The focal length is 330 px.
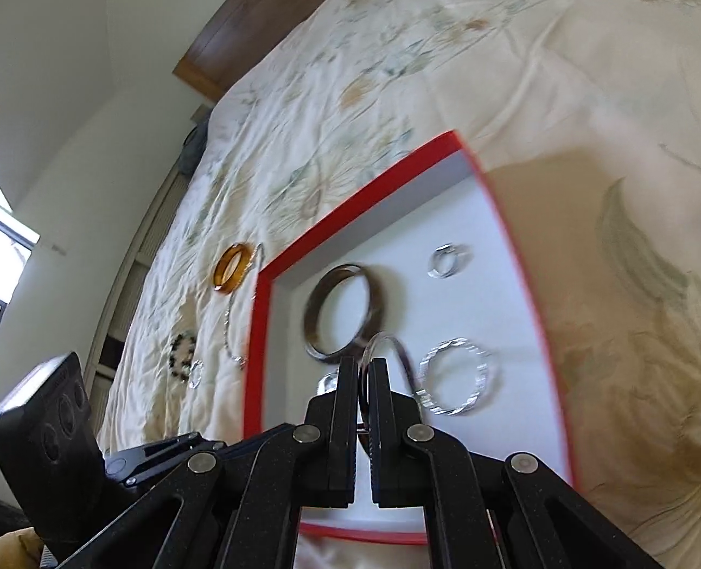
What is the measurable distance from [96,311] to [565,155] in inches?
72.92

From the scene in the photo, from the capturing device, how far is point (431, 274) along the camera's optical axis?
20.1 cm

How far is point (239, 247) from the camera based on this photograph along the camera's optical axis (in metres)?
0.448

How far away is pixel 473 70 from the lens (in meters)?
0.248

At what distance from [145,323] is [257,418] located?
0.666 metres

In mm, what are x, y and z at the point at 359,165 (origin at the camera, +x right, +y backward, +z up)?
(8, -314, 116)

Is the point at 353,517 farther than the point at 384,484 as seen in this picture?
Yes

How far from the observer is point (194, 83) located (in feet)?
5.206

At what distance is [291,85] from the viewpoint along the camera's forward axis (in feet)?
2.530

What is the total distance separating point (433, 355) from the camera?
0.582ft

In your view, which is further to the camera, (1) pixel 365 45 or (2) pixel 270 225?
(1) pixel 365 45

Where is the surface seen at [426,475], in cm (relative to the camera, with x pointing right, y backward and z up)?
(1.7, -6.8, -4.5)

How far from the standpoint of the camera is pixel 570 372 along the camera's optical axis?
12.3cm

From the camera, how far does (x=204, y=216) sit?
70.2 cm

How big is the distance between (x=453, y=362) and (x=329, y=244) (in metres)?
0.137

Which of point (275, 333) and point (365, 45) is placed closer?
point (275, 333)

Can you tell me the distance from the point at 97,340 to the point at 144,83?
1601 mm
